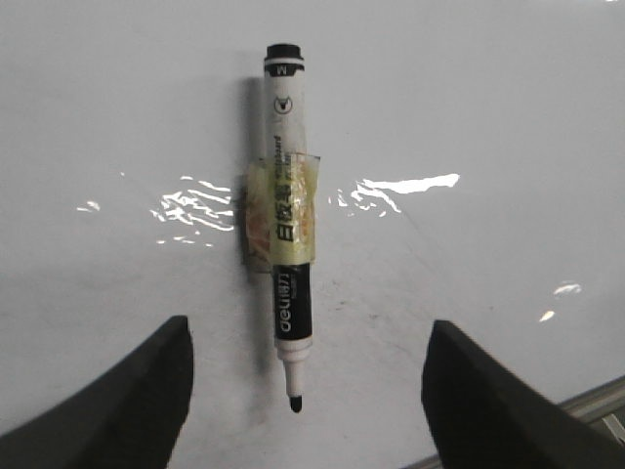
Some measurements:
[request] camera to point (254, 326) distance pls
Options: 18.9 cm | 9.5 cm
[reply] 18.9 cm
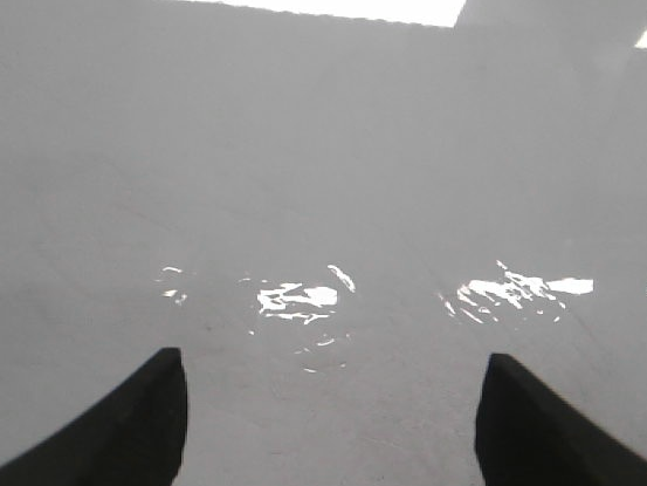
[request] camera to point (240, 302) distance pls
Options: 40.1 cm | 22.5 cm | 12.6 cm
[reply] 22.5 cm
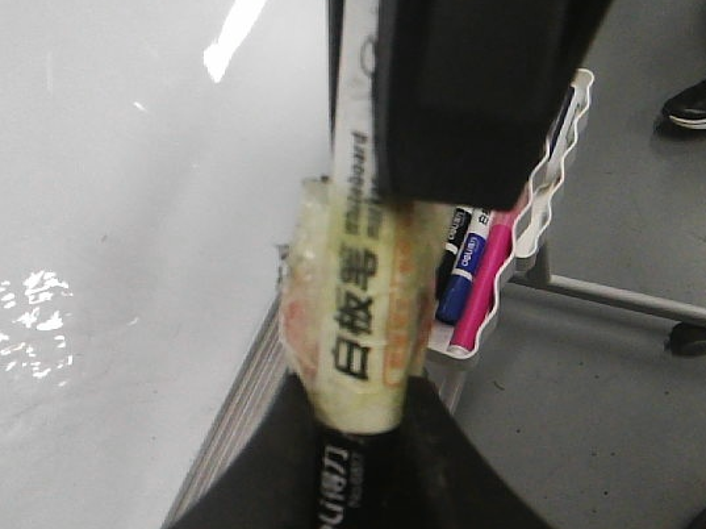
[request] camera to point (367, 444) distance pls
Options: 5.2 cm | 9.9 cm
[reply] 9.9 cm
